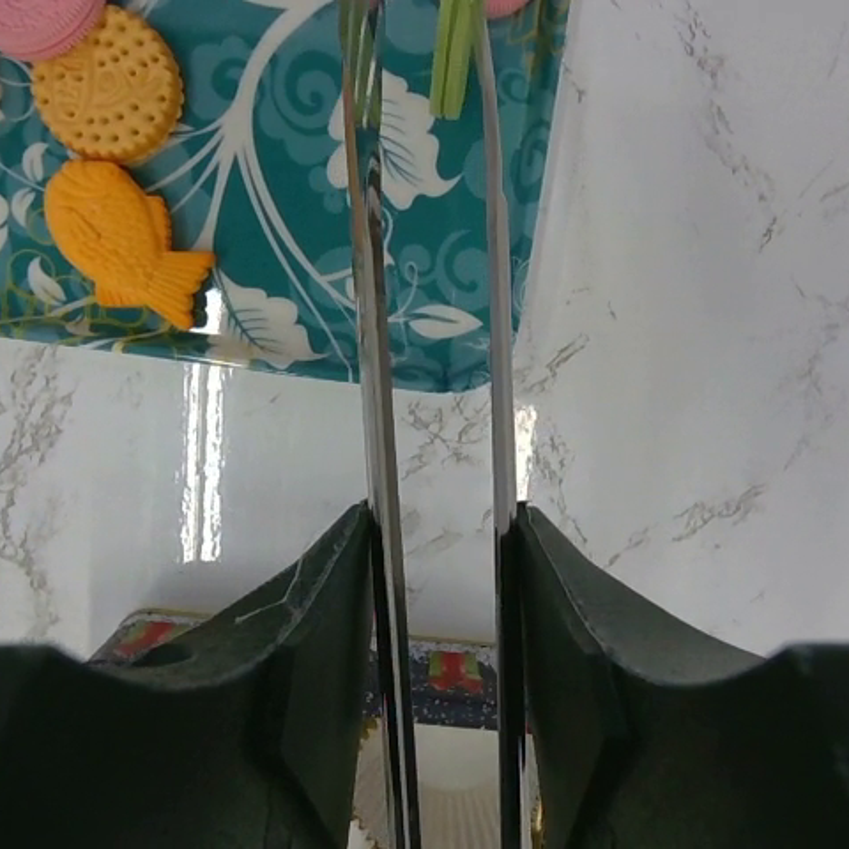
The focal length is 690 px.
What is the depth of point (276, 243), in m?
0.246
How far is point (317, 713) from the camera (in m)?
0.082
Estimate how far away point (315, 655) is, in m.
0.081
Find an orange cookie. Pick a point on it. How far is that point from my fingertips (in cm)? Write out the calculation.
Where the fingertips would meet: at (442, 523), depth ≈ 14.9 cm
Orange cookie: at (110, 96), depth ≈ 22.4 cm
Ahead = object depth − fingertip depth = 22.4 − 14.9 = 7.5 cm
Right of the fingertips ≈ -11.0 cm
Down from the fingertips ≈ -12.9 cm
Straight-line distance = √(ahead² + right² + down²) = √(7.5² + (-11.0)² + (-12.9)²) = 18.5 cm
